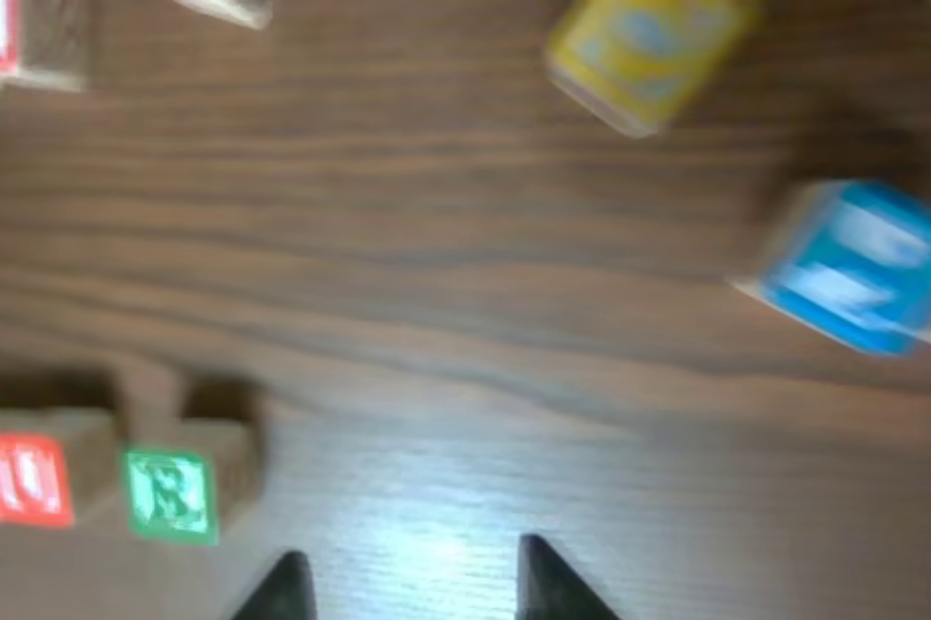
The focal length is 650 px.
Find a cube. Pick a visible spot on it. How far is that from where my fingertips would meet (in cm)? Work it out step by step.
Where the fingertips would meet: at (393, 597), depth: about 9.5 cm
Cube: at (871, 259), depth: about 14.1 cm
Ahead = object depth - fingertip depth = 14.1 - 9.5 = 4.6 cm
Right of the fingertips: about 10.5 cm
Down from the fingertips: about -5.6 cm
Distance = sqrt(ahead^2 + right^2 + down^2) = sqrt(4.6^2 + 10.5^2 + (-5.6)^2) = 12.8 cm
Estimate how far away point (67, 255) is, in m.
0.23
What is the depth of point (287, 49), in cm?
19.5
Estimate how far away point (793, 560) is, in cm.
18.9
